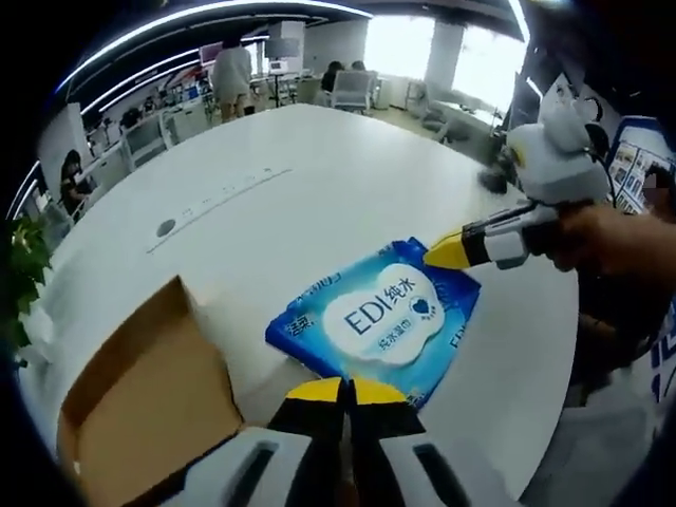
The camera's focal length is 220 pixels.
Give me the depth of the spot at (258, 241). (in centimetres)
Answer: 25.7 cm.
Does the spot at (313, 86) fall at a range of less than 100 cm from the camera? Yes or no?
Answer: No.
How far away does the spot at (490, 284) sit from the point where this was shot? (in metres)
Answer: 0.241 m.
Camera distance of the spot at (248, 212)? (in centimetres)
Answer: 28.9 cm.
